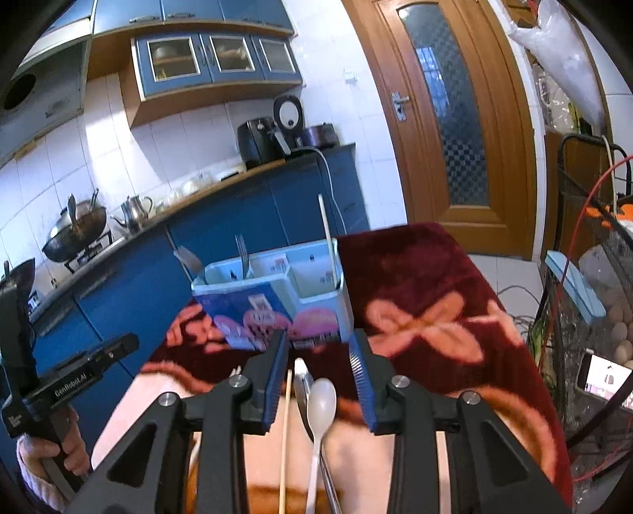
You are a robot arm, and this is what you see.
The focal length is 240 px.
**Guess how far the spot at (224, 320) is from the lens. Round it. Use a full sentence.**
The spot at (224, 320) lies at roughly 12 inches from the camera.

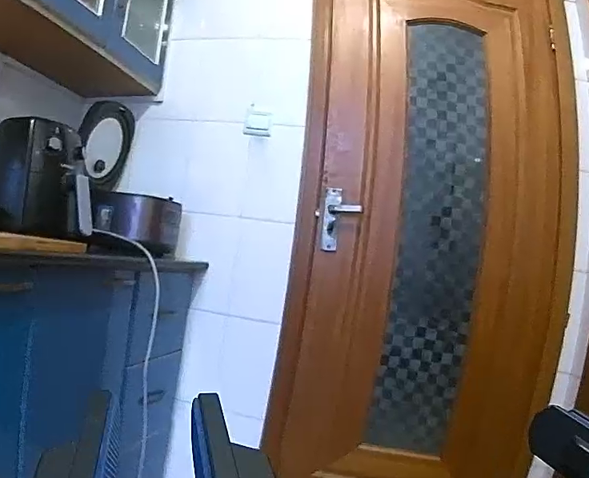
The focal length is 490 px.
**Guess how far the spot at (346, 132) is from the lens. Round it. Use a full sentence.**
The spot at (346, 132) lies at roughly 57 inches from the camera.

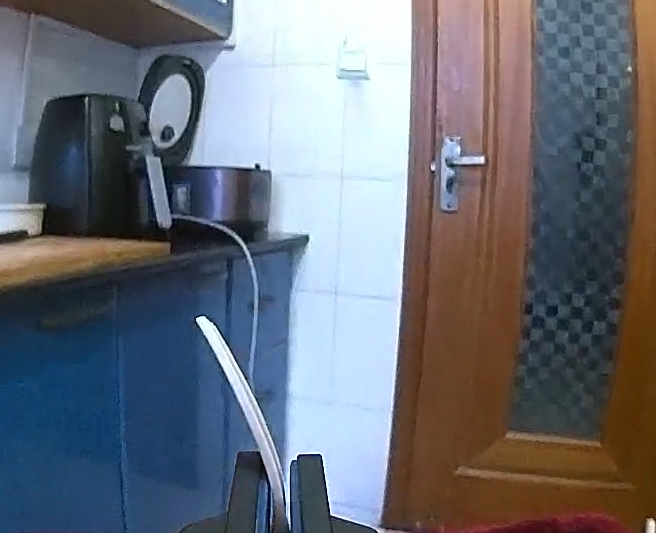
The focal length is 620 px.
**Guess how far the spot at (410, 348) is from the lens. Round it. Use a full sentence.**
The spot at (410, 348) lies at roughly 60 inches from the camera.

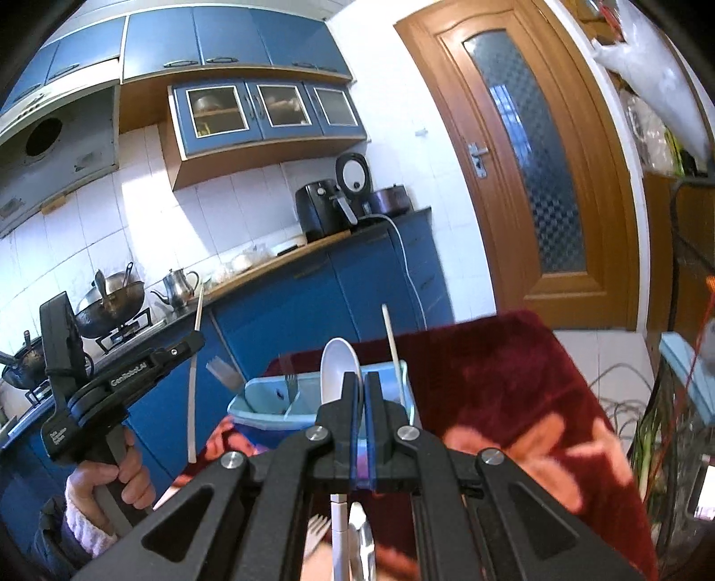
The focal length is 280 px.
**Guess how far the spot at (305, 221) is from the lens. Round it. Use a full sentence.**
The spot at (305, 221) lies at roughly 50 inches from the camera.

